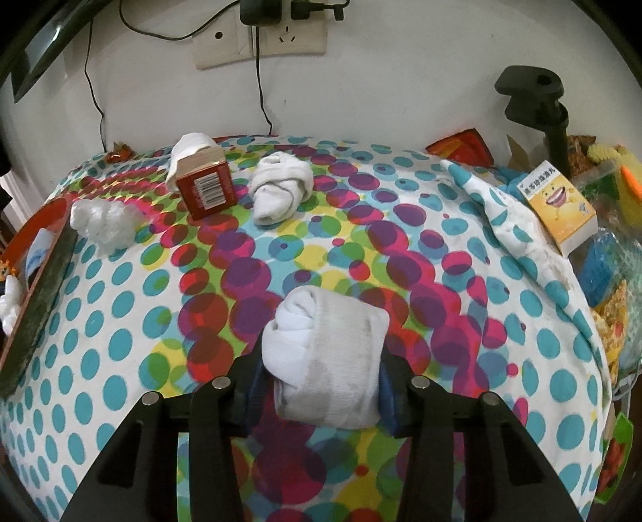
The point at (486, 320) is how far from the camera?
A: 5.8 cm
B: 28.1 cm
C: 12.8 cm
C
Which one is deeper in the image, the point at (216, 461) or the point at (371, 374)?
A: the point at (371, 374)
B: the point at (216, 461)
A
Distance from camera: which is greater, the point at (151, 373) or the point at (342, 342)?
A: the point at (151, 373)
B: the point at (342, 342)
A
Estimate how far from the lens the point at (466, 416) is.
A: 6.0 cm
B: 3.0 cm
A
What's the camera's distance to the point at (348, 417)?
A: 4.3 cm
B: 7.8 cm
B
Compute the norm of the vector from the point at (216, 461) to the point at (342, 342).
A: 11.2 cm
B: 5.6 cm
B
